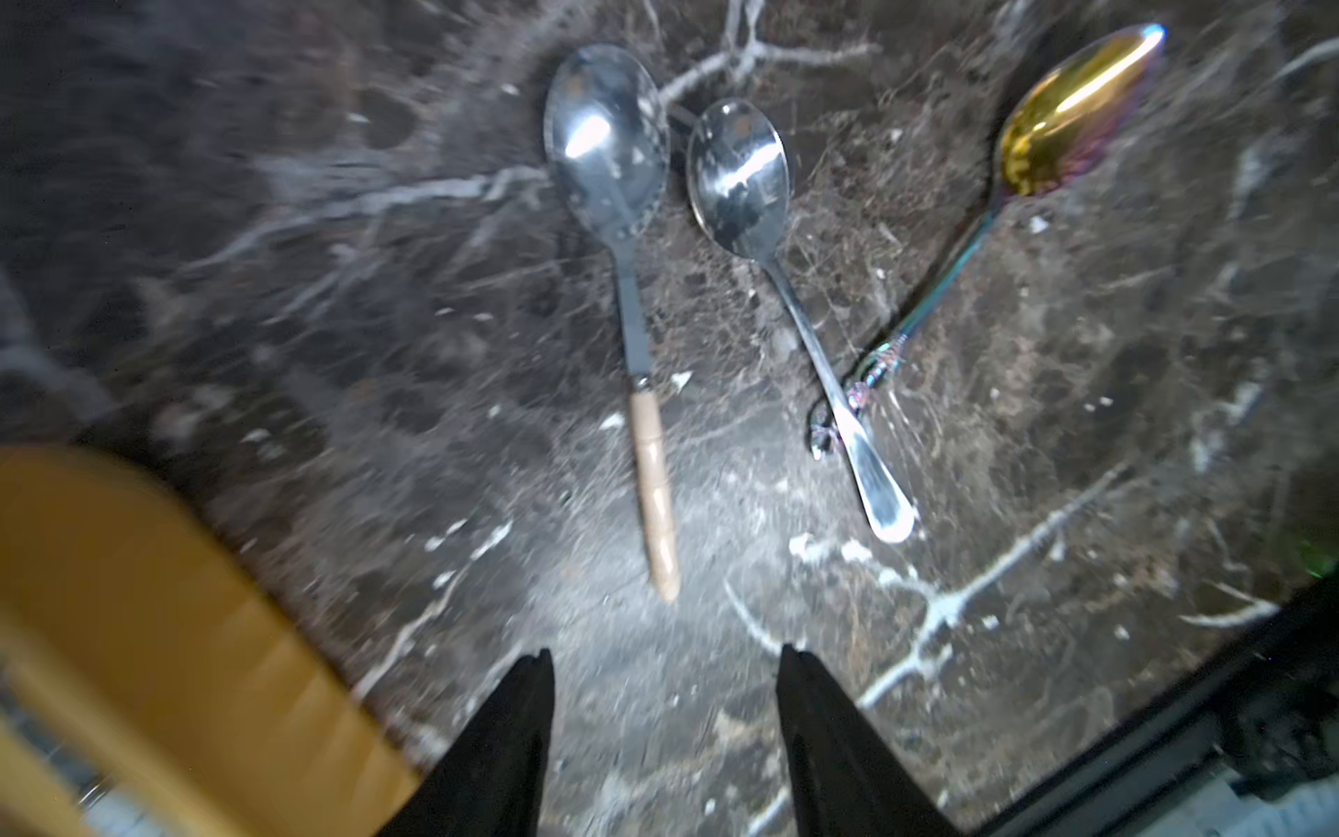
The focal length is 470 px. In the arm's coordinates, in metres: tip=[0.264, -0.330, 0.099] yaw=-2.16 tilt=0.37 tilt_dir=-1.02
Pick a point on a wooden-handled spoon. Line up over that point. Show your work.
Wooden-handled spoon: at (653, 478)
Going straight down, the gripper lands at: (624, 517)
Gap right in the picture ≈ 0.010 m
Gap up in the picture ≈ 0.015 m
Picture right, in the arm's axes = (cos(yaw), sin(yaw)) = (cos(-2.16), sin(-2.16)) = (-0.556, -0.831)
Picture up, in the arm's axes = (-sin(yaw), cos(yaw)) = (0.831, -0.556)
Move = gap right × picture right + gap up × picture up = 0.010 × (-0.556, -0.831) + 0.015 × (0.831, -0.556) = (0.007, -0.017) m
Goal = tip + move = (0.264, -0.330) + (0.007, -0.017) = (0.271, -0.347) m
Distance to move = √(0.007² + (-0.017)²) = 0.018 m
Lined up already (within 0.02 m)? 0.018 < 0.02, so yes
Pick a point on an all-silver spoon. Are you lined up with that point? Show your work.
All-silver spoon: at (738, 181)
Going straight down, the gripper lands at: (624, 517)
Gap right in the picture ≈ 0.039 m
Gap up in the picture ≈ 0.110 m
Picture right, in the arm's axes = (cos(yaw), sin(yaw)) = (cos(-2.16), sin(-2.16)) = (-0.556, -0.831)
Picture up, in the arm's axes = (-sin(yaw), cos(yaw)) = (0.831, -0.556)
Move = gap right × picture right + gap up × picture up = 0.039 × (-0.556, -0.831) + 0.110 × (0.831, -0.556) = (0.070, -0.094) m
Goal = tip + move = (0.264, -0.330) + (0.070, -0.094) = (0.334, -0.424) m
Distance to move = √(0.070² + (-0.094)²) = 0.117 m
Lined up (within 0.02 m)? 0.117 ≥ 0.02, so no
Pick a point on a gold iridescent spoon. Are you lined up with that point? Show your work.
Gold iridescent spoon: at (1065, 123)
Going straight down, the gripper lands at: (624, 517)
Gap right in the picture ≈ 0.155 m
Gap up in the picture ≈ 0.131 m
Picture right, in the arm's axes = (cos(yaw), sin(yaw)) = (cos(-2.16), sin(-2.16)) = (-0.556, -0.831)
Picture up, in the arm's axes = (-sin(yaw), cos(yaw)) = (0.831, -0.556)
Move = gap right × picture right + gap up × picture up = 0.155 × (-0.556, -0.831) + 0.131 × (0.831, -0.556) = (0.023, -0.202) m
Goal = tip + move = (0.264, -0.330) + (0.023, -0.202) = (0.287, -0.532) m
Distance to move = √(0.023² + (-0.202)²) = 0.203 m
Lined up (within 0.02 m)? 0.203 ≥ 0.02, so no
